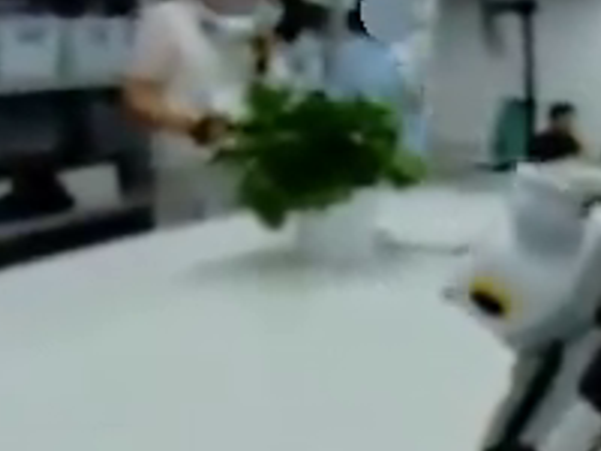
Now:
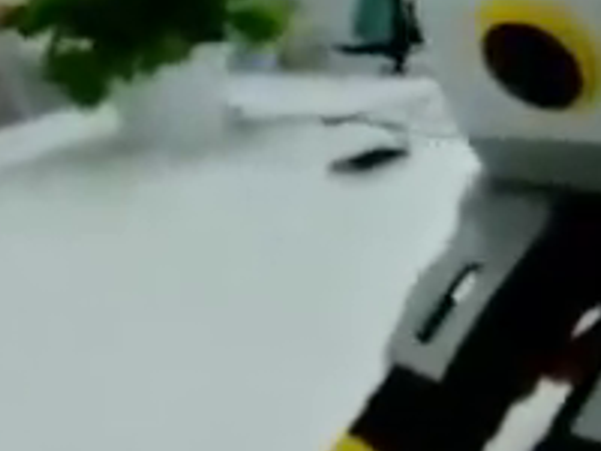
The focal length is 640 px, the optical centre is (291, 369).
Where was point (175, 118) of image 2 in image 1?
[336, 243]
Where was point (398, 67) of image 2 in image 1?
hidden
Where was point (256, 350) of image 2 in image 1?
[375, 403]
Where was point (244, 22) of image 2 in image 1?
[391, 173]
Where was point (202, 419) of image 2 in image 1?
[344, 430]
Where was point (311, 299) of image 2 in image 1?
[409, 380]
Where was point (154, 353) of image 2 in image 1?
[322, 400]
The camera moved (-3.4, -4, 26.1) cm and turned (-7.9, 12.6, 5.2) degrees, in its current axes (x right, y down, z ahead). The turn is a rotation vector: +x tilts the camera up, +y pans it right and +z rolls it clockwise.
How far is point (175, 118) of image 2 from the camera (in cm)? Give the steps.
Match in image 1: (336, 243)
Lens distortion: too large to triangulate
Estimated depth ≈ 71.7 cm
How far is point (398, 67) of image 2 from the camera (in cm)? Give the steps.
Match in image 1: hidden, so can't triangulate
Estimated depth ≈ 192.0 cm
